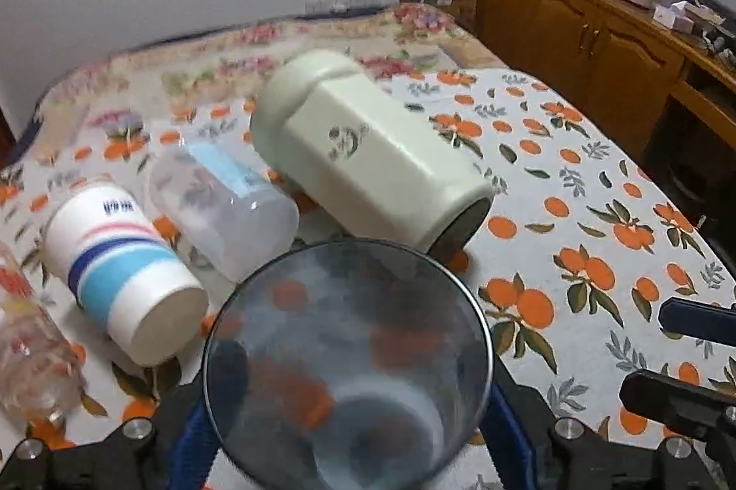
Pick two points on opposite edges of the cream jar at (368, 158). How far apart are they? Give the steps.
Real size ≈ 7.2 cm
Edge pixels: (325, 211), (409, 110)
Apparent size = sqrt((409 - 325)^2 + (211 - 110)^2) = 131 px
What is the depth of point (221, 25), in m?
1.807
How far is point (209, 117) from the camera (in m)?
0.339
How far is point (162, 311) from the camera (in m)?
0.165
